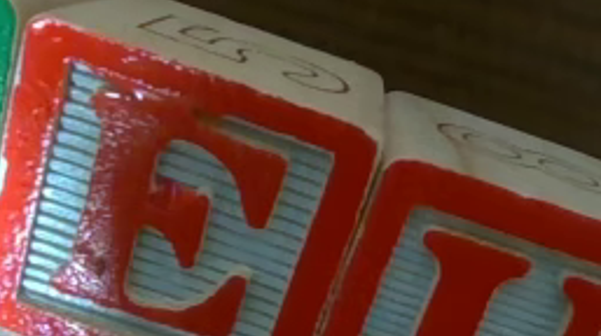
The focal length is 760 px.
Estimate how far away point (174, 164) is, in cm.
6.1
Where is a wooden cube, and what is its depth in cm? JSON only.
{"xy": [192, 138], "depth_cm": 6.1}
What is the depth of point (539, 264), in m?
0.062
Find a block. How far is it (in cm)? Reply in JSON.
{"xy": [532, 285], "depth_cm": 6.3}
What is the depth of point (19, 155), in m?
0.062
